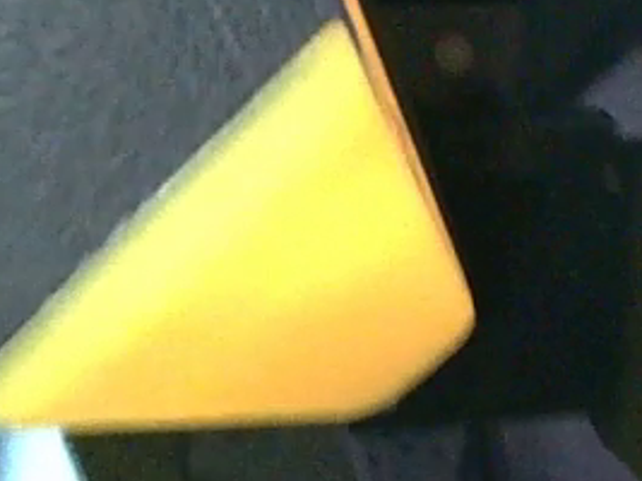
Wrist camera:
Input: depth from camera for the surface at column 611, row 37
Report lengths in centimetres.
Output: 7.7 cm
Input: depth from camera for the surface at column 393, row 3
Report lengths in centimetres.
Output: 7.9 cm
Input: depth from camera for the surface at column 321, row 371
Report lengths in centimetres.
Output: 7.2 cm
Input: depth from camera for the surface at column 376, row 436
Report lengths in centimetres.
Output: 9.4 cm
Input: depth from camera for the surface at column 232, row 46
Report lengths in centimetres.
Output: 5.2 cm
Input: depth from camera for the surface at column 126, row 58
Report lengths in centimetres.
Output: 5.0 cm
